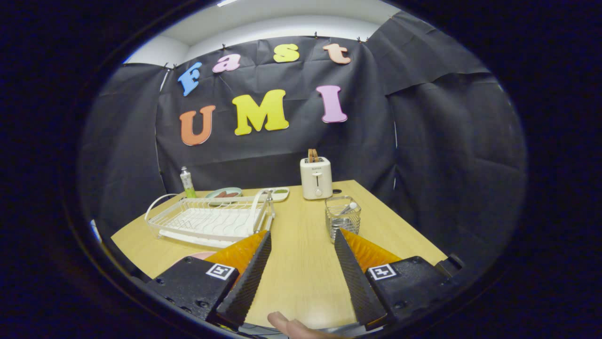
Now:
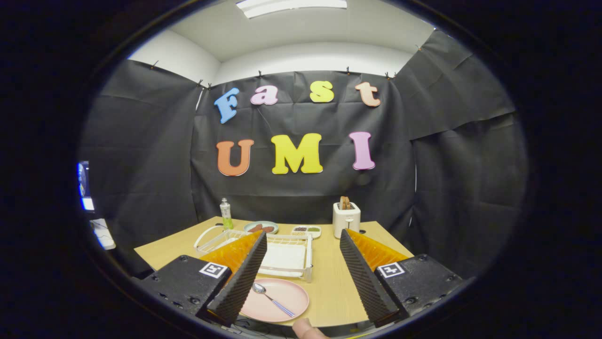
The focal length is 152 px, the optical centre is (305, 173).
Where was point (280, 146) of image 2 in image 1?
[242, 106]
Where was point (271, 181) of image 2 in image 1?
[235, 143]
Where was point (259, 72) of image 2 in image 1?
[223, 45]
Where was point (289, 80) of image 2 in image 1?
[252, 47]
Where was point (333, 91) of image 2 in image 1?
[299, 51]
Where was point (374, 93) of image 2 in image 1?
[344, 52]
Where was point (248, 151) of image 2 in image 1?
[209, 117]
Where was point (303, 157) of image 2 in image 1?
[266, 114]
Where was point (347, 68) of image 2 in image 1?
[315, 33]
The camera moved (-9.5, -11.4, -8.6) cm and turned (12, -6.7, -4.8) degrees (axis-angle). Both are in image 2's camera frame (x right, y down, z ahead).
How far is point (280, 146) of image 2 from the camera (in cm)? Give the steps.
Same point in image 1: (242, 106)
Lens distortion: too large to triangulate
Depth by eye ~ 103.0 cm
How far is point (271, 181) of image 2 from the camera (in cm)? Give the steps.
Same point in image 1: (235, 143)
Lens distortion: too large to triangulate
Depth by eye ~ 101.4 cm
